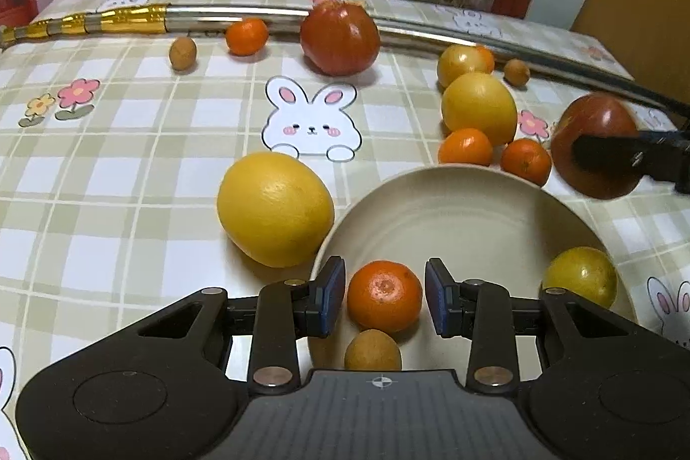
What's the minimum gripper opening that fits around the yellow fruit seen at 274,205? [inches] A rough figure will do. 2 inches.
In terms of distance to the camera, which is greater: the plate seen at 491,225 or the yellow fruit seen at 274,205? The plate.
